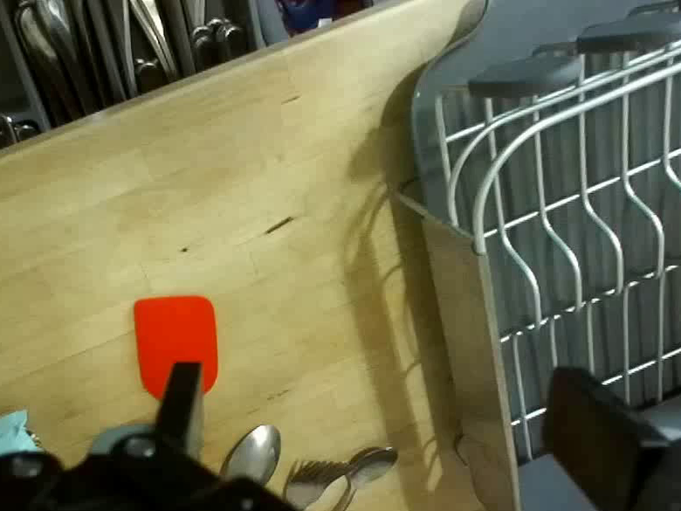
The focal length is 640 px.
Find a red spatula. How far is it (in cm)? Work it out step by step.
Location: (174, 320)
Edges: (138, 350), (216, 342)
Span in pixels = sqrt((216 - 138)^2 + (350 - 342)^2) = 78 px
Actual span: about 5.6 cm
Depth = focal length * actual span / span in pixels = 640 * 5.6 / 78 = 45.9 cm
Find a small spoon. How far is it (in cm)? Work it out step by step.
Location: (251, 459)
Edges: (232, 449), (278, 457)
Span in pixels = sqrt((278 - 232)^2 + (457 - 449)^2) = 47 px
Actual span: about 4.0 cm
Depth = focal length * actual span / span in pixels = 640 * 4.0 / 47 = 54.5 cm
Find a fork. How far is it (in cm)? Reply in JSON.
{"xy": [313, 474], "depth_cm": 54.7}
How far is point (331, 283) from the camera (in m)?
0.467
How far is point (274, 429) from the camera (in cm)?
51.5
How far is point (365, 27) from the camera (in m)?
0.388
